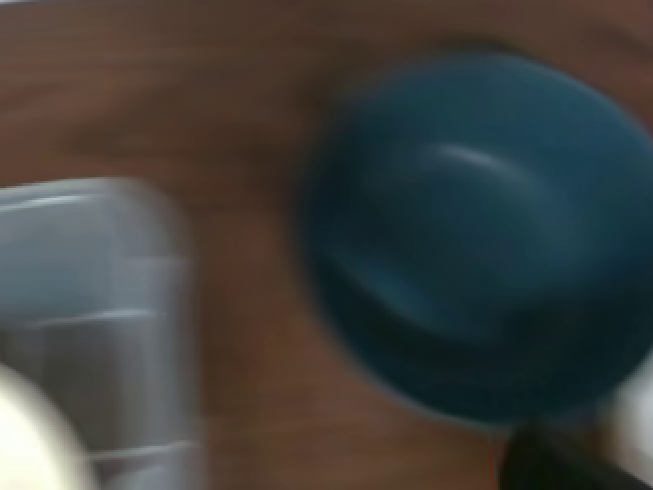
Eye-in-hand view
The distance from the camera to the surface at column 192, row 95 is 372 mm.
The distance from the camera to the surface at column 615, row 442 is 330 mm.
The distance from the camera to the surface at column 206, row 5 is 391 mm.
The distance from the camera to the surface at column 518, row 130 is 341 mm.
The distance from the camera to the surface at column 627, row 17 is 408 mm.
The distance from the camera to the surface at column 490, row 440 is 327 mm.
